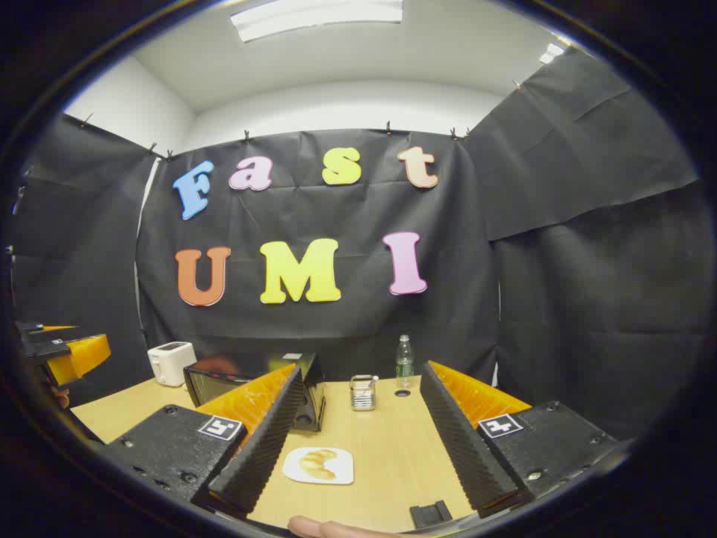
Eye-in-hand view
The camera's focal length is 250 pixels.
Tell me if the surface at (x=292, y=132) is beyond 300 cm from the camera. Nope.
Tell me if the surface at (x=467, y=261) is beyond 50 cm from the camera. Yep.
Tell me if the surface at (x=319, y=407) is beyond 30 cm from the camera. Yep.
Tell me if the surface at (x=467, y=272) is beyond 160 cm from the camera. Nope.
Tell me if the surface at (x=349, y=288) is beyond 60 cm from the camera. Yep.
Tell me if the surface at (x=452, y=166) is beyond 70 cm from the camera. Yep.
